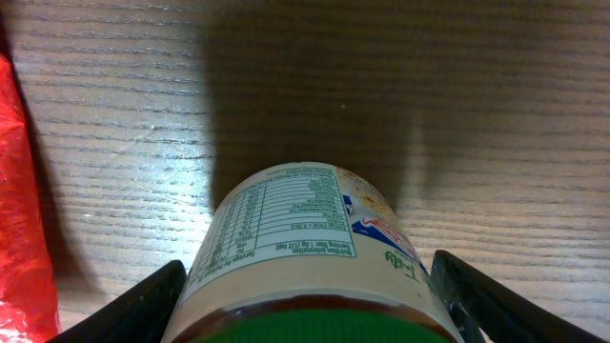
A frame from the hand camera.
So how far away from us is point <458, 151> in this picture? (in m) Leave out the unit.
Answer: 0.104
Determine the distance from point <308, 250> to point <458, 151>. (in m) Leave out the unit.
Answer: 0.069
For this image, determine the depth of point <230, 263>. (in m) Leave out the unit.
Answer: 0.067
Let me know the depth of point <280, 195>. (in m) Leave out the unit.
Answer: 0.084
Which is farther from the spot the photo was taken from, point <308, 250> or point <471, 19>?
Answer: point <471, 19>
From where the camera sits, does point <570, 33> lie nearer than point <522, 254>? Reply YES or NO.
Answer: YES
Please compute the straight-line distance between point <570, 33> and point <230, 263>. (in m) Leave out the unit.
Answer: 0.114
